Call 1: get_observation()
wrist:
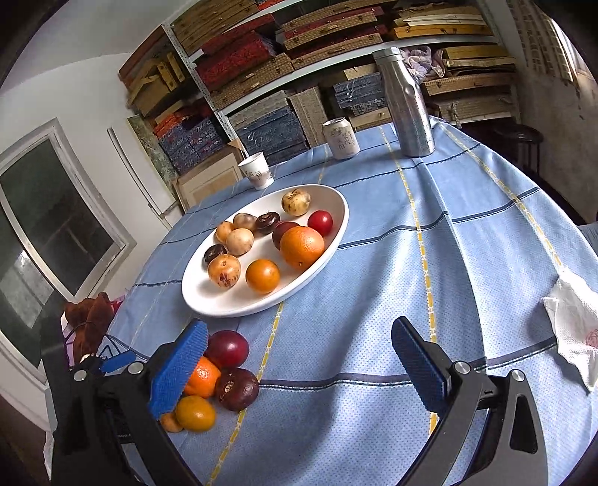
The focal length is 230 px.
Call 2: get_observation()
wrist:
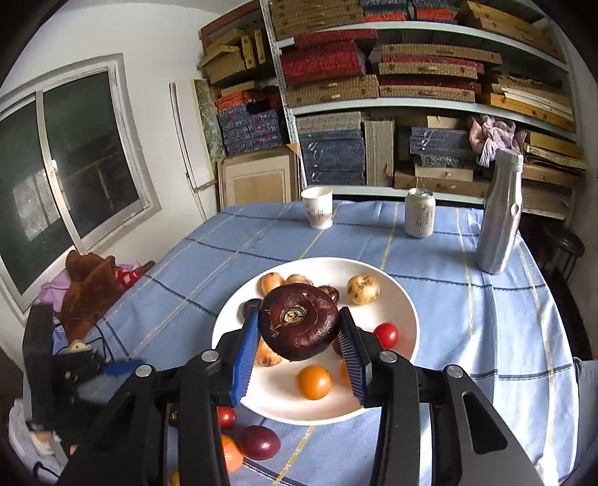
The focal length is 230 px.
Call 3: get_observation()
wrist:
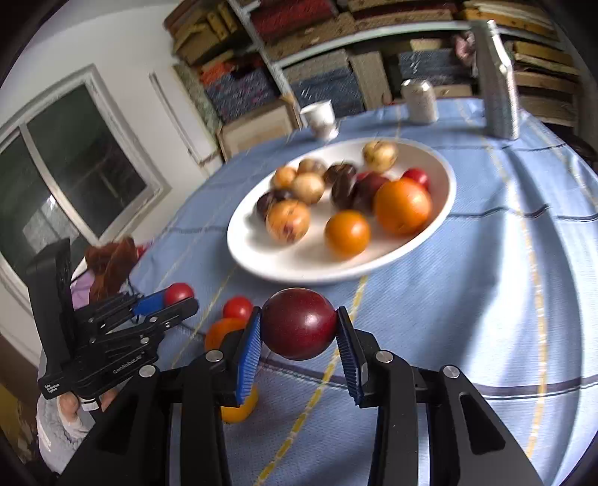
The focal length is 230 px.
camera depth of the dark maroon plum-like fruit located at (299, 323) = 10.9 centimetres
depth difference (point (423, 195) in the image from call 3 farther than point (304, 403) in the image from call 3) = 2.9 centimetres
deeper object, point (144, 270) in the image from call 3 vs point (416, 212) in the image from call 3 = Point (144, 270) in the image from call 3
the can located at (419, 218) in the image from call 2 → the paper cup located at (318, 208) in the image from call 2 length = 21.9 centimetres
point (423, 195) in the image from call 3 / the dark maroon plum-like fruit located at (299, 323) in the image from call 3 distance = 13.6 centimetres
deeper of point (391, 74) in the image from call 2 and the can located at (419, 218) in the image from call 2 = Point (391, 74) in the image from call 2
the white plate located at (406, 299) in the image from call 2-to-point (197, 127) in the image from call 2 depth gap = 106.5 centimetres
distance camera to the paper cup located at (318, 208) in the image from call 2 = 49.9 centimetres
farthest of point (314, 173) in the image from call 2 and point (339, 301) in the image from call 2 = Point (314, 173) in the image from call 2
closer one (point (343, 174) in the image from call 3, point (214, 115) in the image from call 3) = Point (343, 174) in the image from call 3
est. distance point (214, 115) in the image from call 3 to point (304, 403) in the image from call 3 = 187.3 centimetres
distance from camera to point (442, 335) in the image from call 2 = 24.3 centimetres
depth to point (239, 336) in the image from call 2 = 8.9 centimetres
